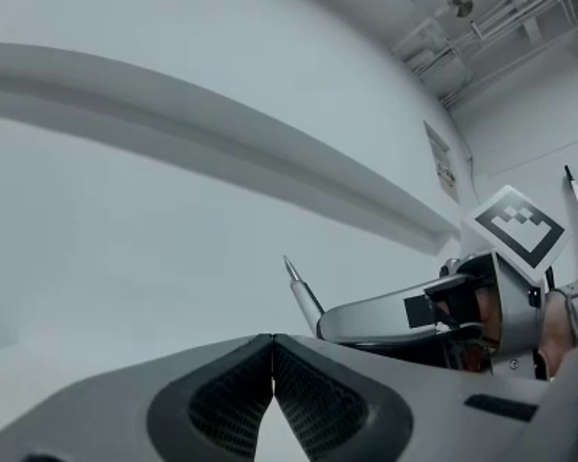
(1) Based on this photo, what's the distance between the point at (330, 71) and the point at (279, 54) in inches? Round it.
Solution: My estimate is 10 inches.
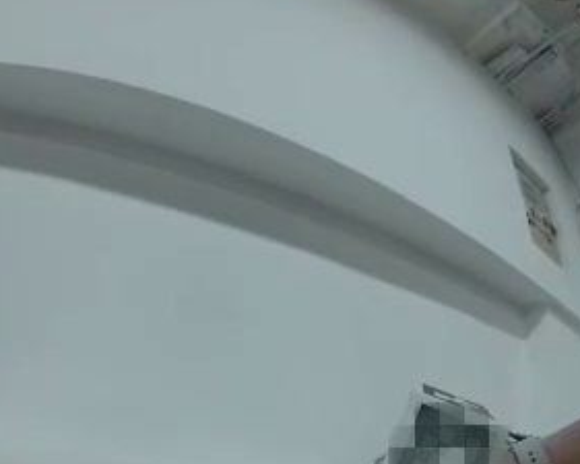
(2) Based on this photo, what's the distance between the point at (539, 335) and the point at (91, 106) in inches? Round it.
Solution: My estimate is 69 inches.
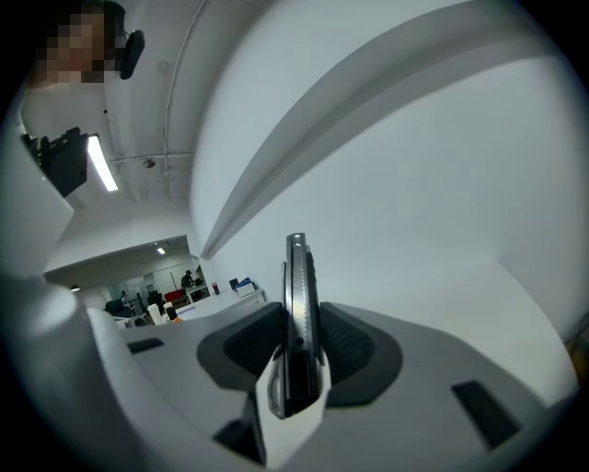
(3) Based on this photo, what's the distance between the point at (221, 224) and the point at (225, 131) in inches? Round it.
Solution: My estimate is 35 inches.
